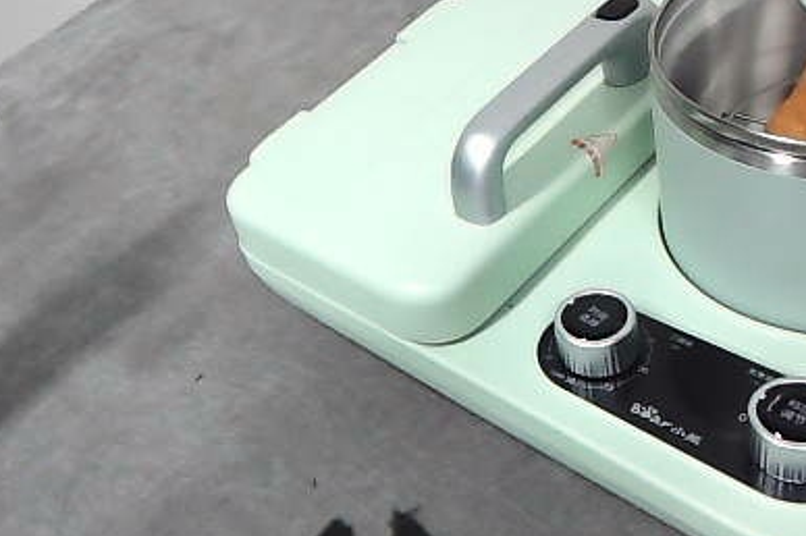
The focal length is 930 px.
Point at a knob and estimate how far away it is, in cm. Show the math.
Pixel: (796, 416)
Opposite edges: (798, 379), (798, 483)
Apparent size = 483 - 379 = 104 px
Physical size ≈ 3.7 cm
Depth = focal length × physical size / apparent size = 930 × 3.7 / 104 = 33.1 cm
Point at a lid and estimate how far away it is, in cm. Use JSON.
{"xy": [736, 36], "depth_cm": 38.4}
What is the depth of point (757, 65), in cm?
38.7
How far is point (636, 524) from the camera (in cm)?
39.6
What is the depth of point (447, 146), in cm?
45.9
